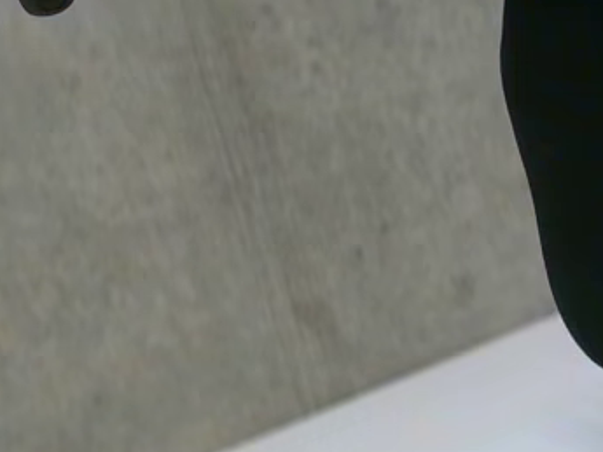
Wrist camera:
What's the camera's distance to pixel (179, 404)? Round it. About 70 cm.
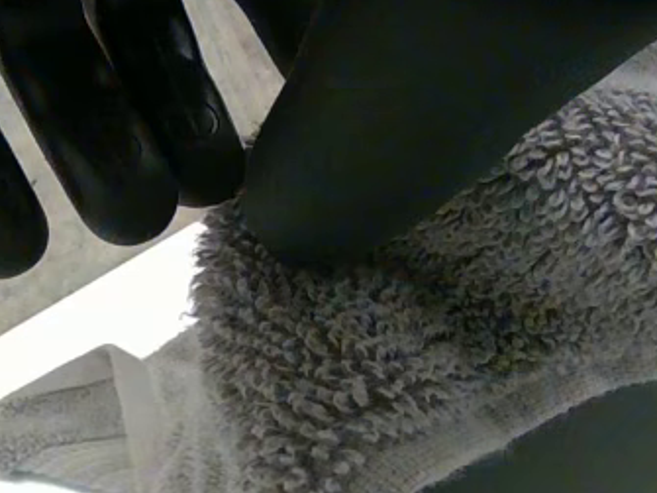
What's the camera's distance to pixel (191, 222)? Round it. About 68 cm.
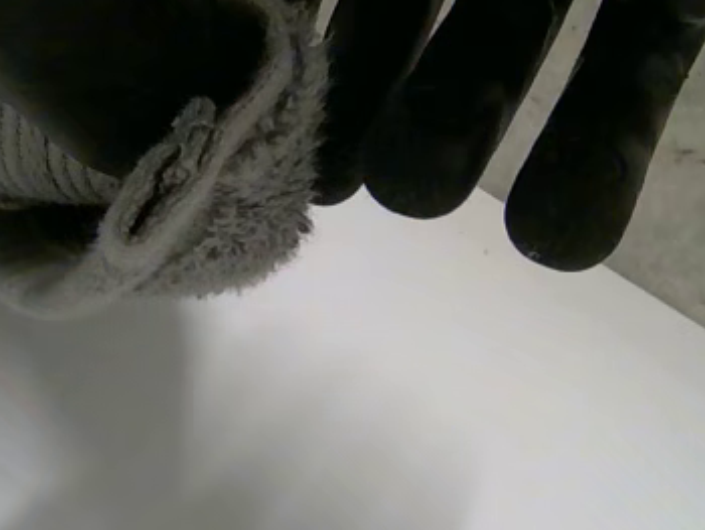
What's the camera's distance to pixel (466, 349)? Round it. About 37 cm.
